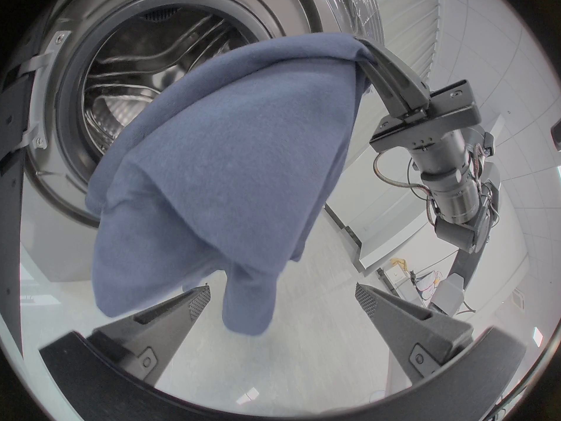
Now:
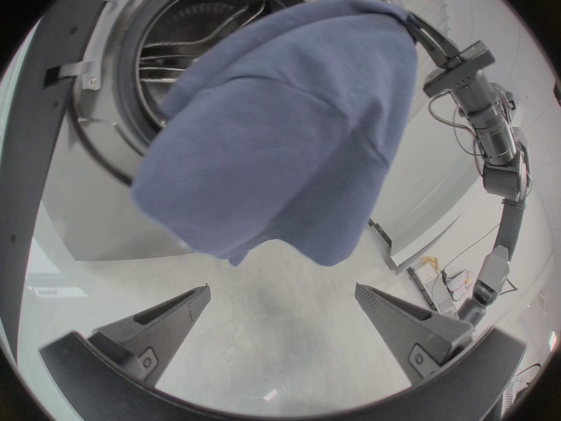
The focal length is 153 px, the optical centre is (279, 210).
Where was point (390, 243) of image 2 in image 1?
[359, 244]
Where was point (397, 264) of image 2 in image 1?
[365, 266]
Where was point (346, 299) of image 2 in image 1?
[309, 307]
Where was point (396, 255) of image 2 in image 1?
[365, 257]
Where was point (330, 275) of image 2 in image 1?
[294, 283]
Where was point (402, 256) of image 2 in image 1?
[370, 259]
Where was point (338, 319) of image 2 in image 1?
[301, 326]
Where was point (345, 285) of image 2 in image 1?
[309, 291]
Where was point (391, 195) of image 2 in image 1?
[361, 200]
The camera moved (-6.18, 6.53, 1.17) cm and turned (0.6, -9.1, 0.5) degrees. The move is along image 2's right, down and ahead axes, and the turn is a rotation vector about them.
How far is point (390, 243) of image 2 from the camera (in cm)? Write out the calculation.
Match in image 1: (359, 244)
Lens distortion: too large to triangulate
Depth: about 214.0 cm
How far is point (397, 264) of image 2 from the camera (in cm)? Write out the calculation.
Match in image 1: (365, 266)
Lens distortion: too large to triangulate
Depth: about 137.2 cm
